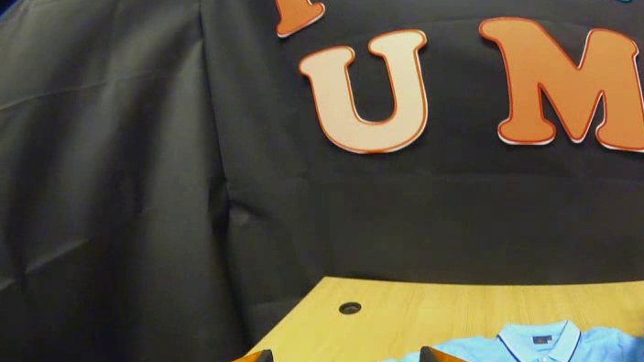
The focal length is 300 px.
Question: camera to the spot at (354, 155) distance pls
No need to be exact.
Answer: 707 millimeters.

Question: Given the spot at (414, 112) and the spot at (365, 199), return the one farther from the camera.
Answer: The spot at (365, 199).

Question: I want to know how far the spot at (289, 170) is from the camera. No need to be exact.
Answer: 790 millimeters.

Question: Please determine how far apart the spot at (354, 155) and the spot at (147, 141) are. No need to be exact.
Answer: 524 millimeters.

